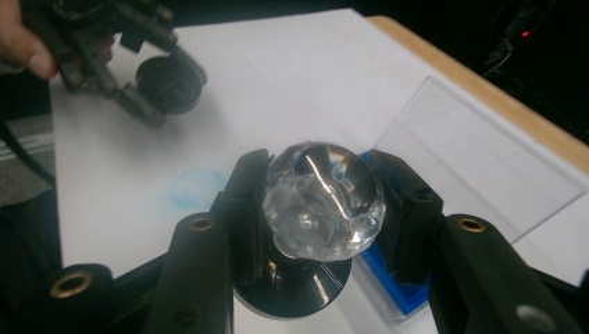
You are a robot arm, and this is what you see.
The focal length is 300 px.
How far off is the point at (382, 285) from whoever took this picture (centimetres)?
The point at (382, 285) appears at a camera distance of 21.2 cm.
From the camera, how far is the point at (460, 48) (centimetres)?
Seen from the camera, the point at (460, 48) lies at a depth of 139.1 cm.
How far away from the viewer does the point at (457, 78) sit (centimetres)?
Looking through the camera, the point at (457, 78) is about 48.6 cm away.
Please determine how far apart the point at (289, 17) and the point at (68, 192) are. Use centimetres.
As the crow flies, the point at (289, 17) to the point at (68, 192) is 42.9 cm.
